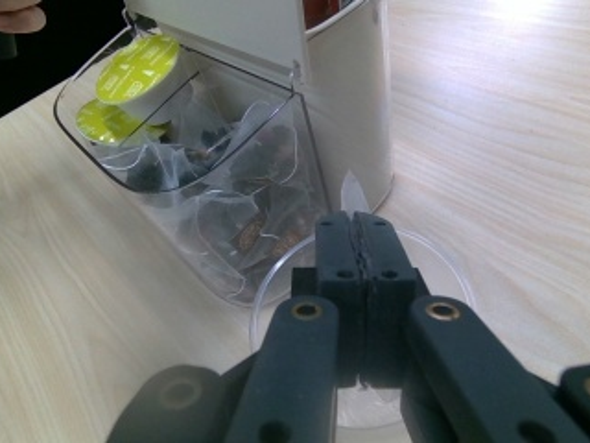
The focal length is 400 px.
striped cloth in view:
no
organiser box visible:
yes
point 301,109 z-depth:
172 millimetres
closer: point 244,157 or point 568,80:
point 244,157
